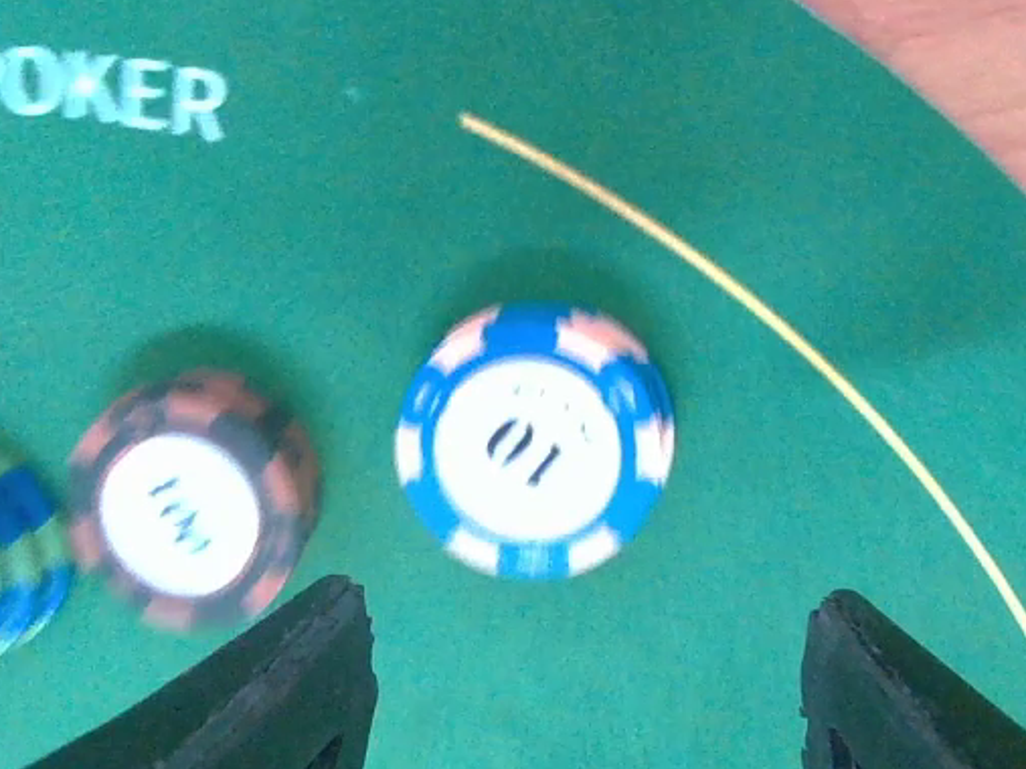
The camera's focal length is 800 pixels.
### how wide the blue chip at pixel column 533, row 440 is? Reply in plain English.
Around 41 mm, I'd say.

